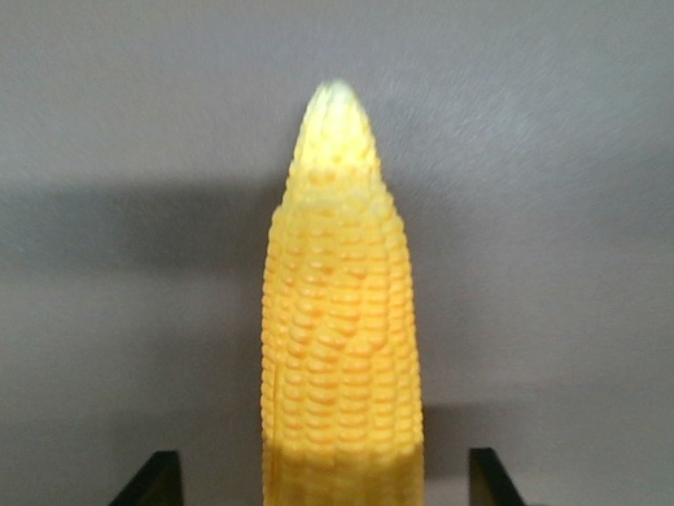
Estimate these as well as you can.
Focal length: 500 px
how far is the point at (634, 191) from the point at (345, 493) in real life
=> 0.127 meters
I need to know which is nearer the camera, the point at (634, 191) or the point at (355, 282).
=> the point at (355, 282)
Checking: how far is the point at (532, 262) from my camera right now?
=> 0.159 meters
